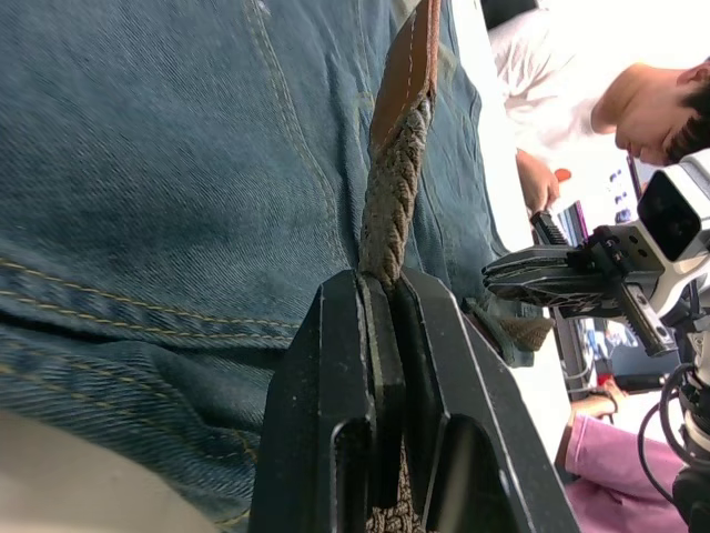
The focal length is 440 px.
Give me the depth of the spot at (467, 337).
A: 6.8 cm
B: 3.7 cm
A

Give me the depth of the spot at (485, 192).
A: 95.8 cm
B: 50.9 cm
B

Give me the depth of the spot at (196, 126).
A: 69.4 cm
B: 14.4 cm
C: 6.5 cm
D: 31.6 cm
B

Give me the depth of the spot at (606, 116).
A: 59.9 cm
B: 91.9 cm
B

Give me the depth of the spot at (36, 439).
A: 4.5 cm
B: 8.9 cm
B

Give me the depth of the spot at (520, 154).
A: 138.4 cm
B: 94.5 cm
B

